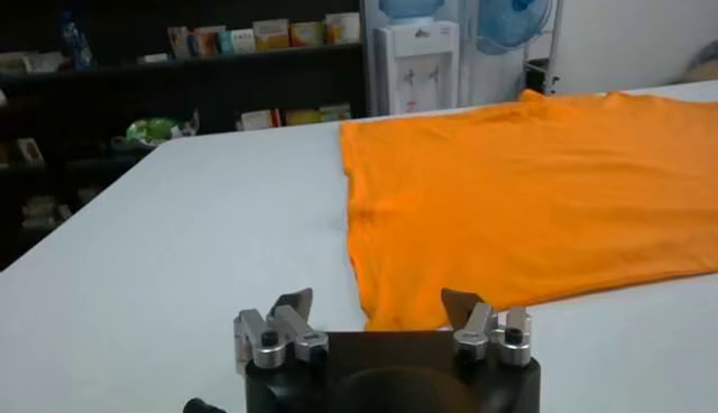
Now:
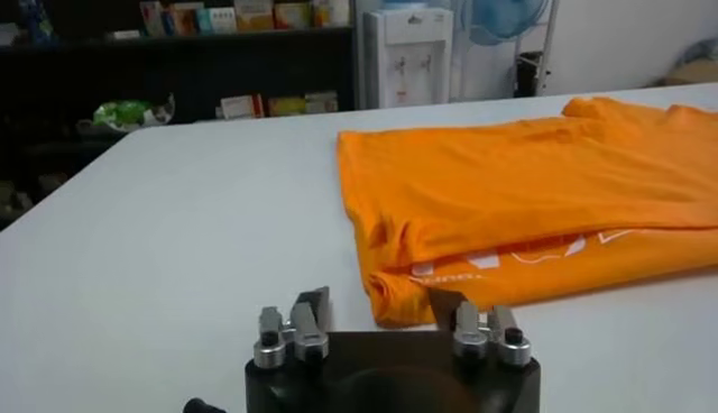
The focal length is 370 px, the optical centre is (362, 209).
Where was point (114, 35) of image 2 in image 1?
[145, 58]
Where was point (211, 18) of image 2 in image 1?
[232, 39]
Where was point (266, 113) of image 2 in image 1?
[283, 125]
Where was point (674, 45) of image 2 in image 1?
[687, 47]
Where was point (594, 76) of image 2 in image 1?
[604, 81]
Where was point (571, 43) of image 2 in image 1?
[580, 49]
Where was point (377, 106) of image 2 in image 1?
[387, 114]
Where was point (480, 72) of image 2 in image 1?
[489, 80]
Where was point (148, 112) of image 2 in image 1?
[175, 128]
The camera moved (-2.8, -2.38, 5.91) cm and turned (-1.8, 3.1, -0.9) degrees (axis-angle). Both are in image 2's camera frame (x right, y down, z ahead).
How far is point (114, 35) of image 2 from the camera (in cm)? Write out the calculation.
Match in image 1: (145, 58)
Lens distortion: small
With the camera's turn undone = (145, 58) rotated by (1.8, -3.1, 0.9) degrees = (117, 35)
Parallax in x = 117 − 114 = 3 px, too small to triangulate
Depth ≈ 145.5 cm
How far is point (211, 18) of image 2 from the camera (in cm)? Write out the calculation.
Match in image 1: (232, 39)
Lens distortion: small
With the camera's turn undone = (232, 39) rotated by (1.8, -3.1, 0.9) degrees = (210, 19)
Parallax in x = 210 − 211 = -1 px, too small to triangulate
Depth ≈ 147.8 cm
